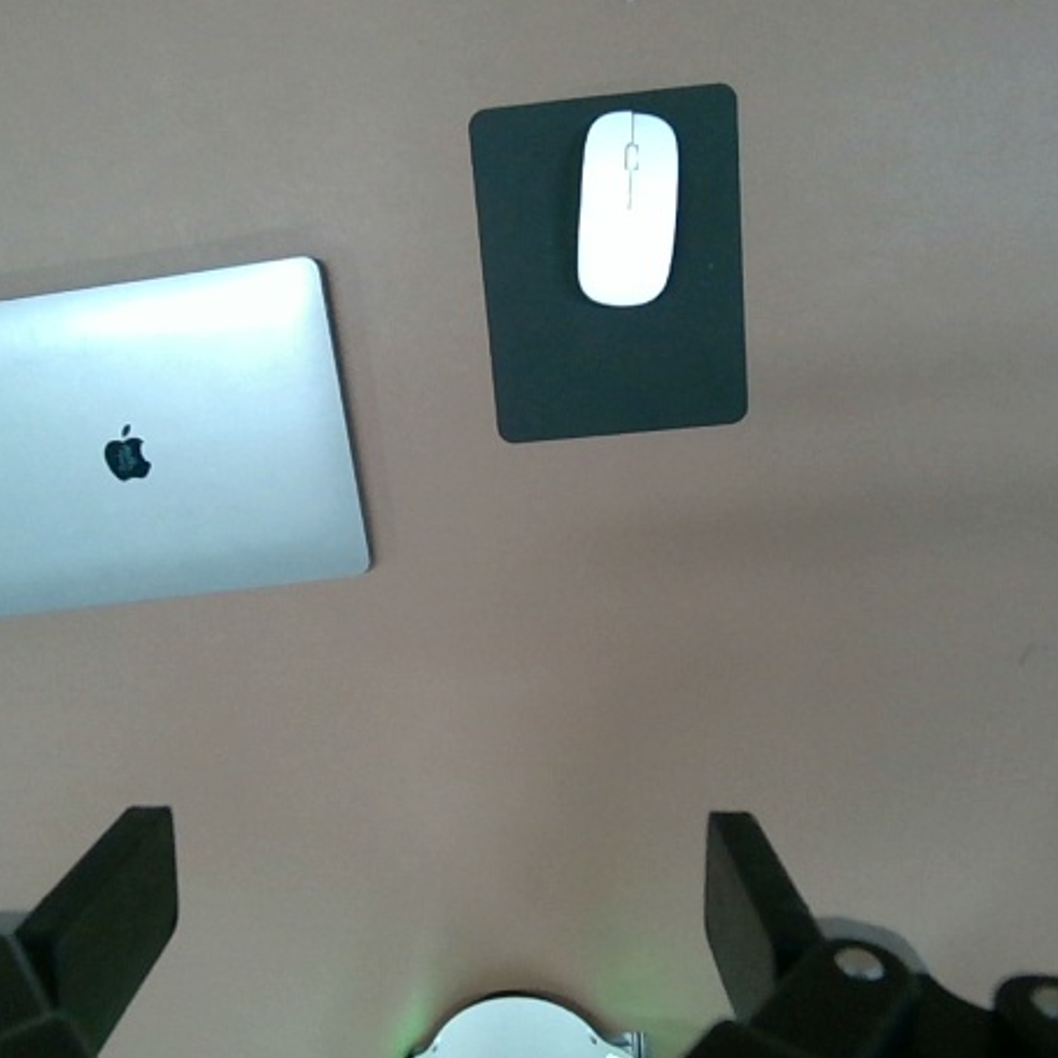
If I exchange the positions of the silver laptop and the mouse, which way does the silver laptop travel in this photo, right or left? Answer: right
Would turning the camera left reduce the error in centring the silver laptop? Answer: yes
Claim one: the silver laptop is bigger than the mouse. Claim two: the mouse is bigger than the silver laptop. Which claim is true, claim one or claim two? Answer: claim one
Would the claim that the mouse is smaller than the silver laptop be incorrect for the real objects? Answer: no
